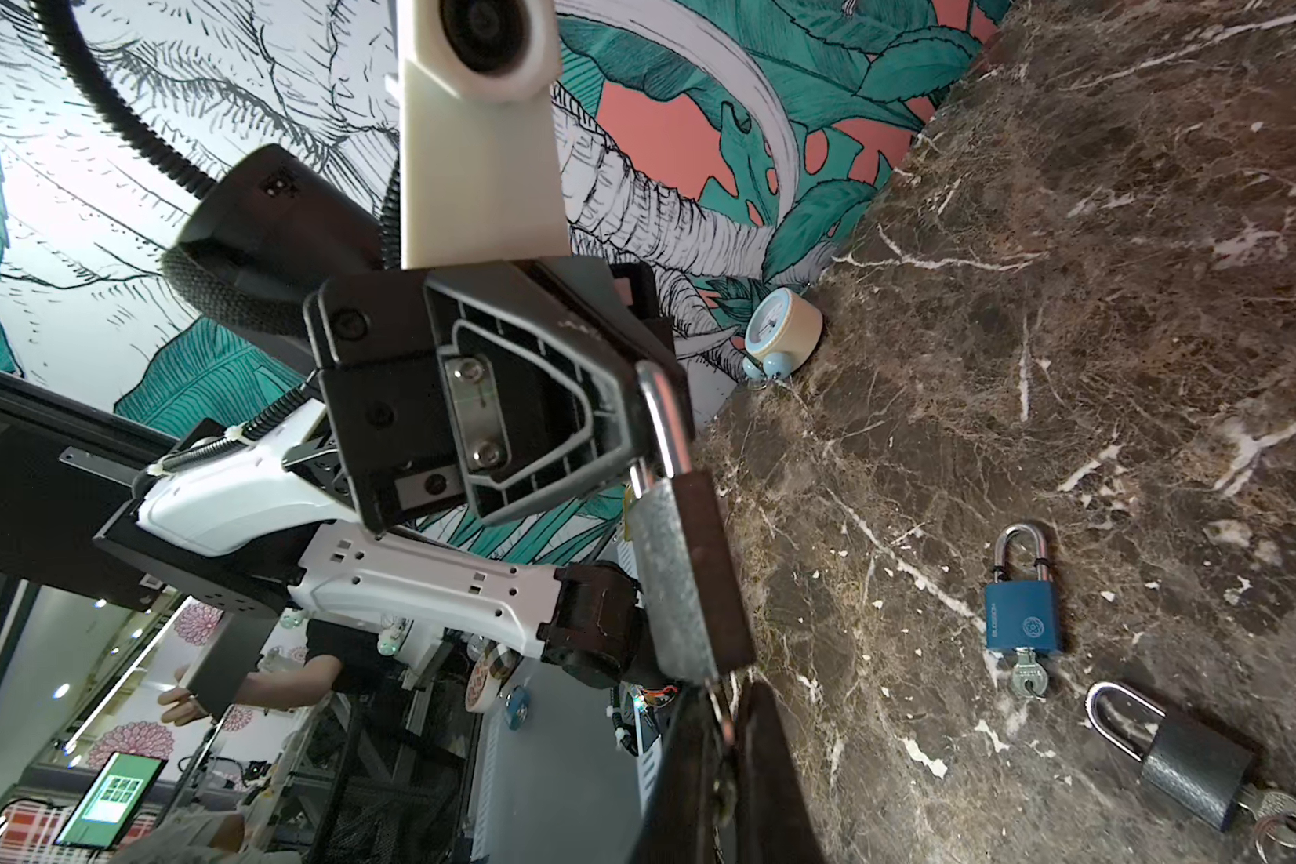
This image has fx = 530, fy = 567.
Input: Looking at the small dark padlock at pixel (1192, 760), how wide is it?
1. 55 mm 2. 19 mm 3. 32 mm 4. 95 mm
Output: 3
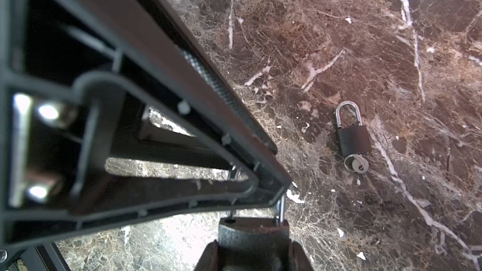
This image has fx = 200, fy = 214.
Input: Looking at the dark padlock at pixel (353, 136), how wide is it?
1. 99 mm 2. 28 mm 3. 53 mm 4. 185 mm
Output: 2
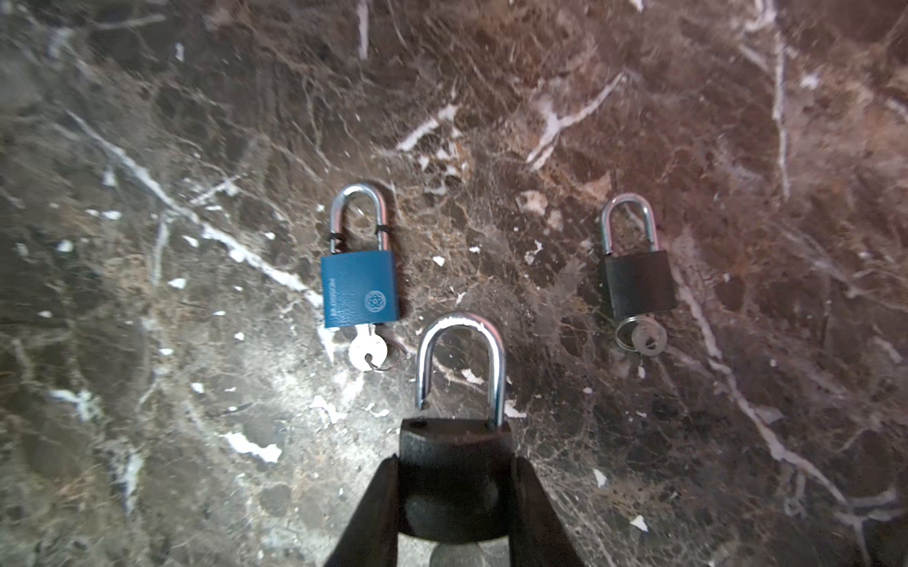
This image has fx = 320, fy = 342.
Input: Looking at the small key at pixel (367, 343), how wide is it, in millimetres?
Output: 20 mm
